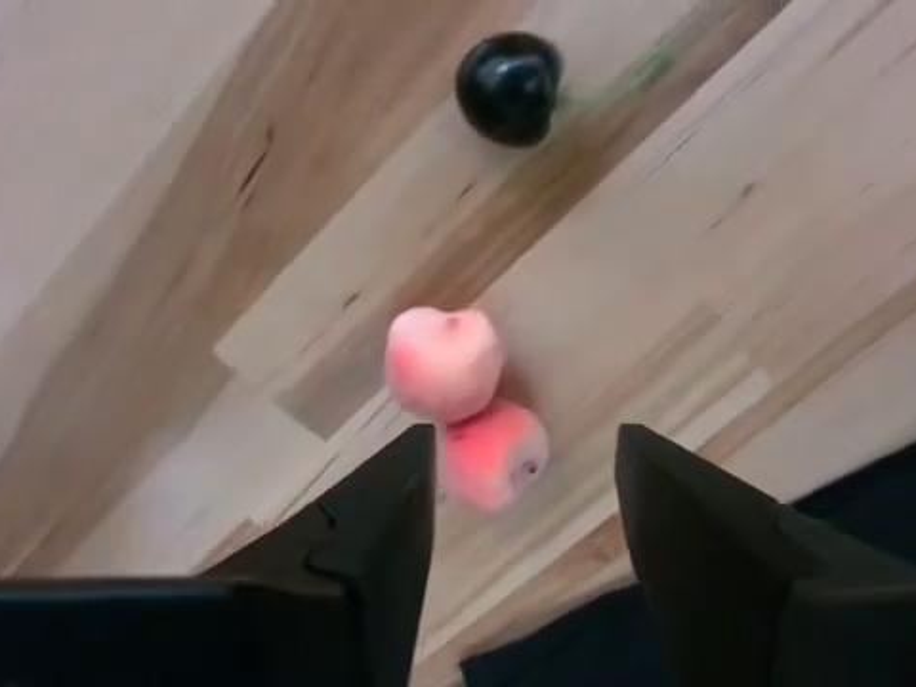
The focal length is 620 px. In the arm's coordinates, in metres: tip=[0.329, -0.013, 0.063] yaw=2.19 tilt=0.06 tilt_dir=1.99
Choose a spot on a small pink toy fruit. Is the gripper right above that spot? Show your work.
Small pink toy fruit: pixel (445, 350)
Where the gripper would land: (507, 344)
Error right in the image ≈ -0.017 m
Error up in the image ≈ 0.001 m
Image right, in the arm's axes = (cos(yaw), sin(yaw)) = (cos(2.19), sin(2.19)) = (-0.580, 0.814)
Image up, in the arm's axes = (-sin(yaw), cos(yaw)) = (-0.814, -0.580)
Move = error right × image right + error up × image up = -0.017 × (-0.580, 0.814) + 0.001 × (-0.814, -0.580) = (0.009, -0.014) m
New position = tip + move = (0.329, -0.013) + (0.009, -0.014) = (0.338, -0.027) m
Length of the move = √(0.009² + (-0.014)²) = 0.017 m
Lined up (within 0.02 m)? 0.017 < 0.02, so yes
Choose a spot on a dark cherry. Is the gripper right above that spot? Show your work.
Dark cherry: pixel (508, 75)
Where the gripper would land: (507, 344)
Error right in the image ≈ 0.000 m
Error up in the image ≈ 0.065 m
Image right, in the arm's axes = (cos(yaw), sin(yaw)) = (cos(2.19), sin(2.19)) = (-0.580, 0.814)
Image up, in the arm's axes = (-sin(yaw), cos(yaw)) = (-0.814, -0.580)
Move = error right × image right + error up × image up = 0.000 × (-0.580, 0.814) + 0.065 × (-0.814, -0.580) = (-0.053, -0.038) m
New position = tip + move = (0.329, -0.013) + (-0.053, -0.038) = (0.276, -0.051) m
Length of the move = √((-0.053)² + (-0.038)²) = 0.065 m
Lined up (within 0.02 m)? 0.065 ≥ 0.02, so no
